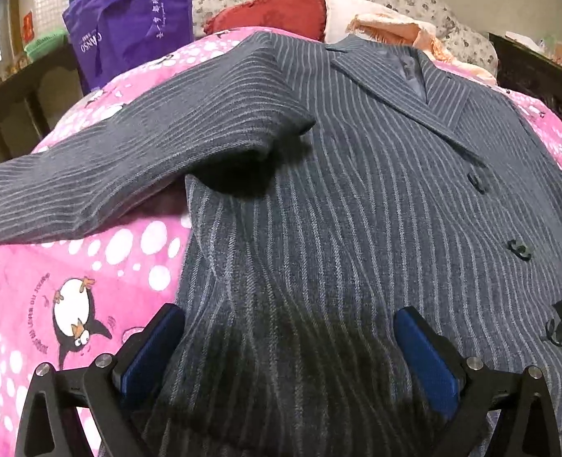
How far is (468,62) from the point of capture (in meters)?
0.63

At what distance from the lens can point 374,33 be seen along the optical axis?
558mm

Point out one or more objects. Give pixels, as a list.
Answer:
- pink penguin blanket (99, 276)
- grey pinstriped jacket (354, 202)
- dark wooden table (17, 95)
- purple bag (128, 24)

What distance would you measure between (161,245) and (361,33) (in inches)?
31.96

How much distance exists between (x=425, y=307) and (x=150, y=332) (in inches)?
4.72

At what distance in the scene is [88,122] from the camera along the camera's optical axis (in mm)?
220

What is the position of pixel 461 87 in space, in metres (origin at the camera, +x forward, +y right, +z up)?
(0.227, 0.230, 0.188)

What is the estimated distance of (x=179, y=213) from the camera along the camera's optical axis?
13.7 centimetres

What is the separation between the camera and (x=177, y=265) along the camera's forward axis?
12.1cm

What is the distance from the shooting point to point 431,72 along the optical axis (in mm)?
241

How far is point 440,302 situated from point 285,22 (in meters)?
0.88

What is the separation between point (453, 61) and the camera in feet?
1.60

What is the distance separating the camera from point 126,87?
0.857 ft

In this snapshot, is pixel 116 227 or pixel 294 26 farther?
pixel 294 26

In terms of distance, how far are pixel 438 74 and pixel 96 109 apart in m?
0.45

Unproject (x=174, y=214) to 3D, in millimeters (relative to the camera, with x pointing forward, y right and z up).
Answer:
(137, -61, 8)
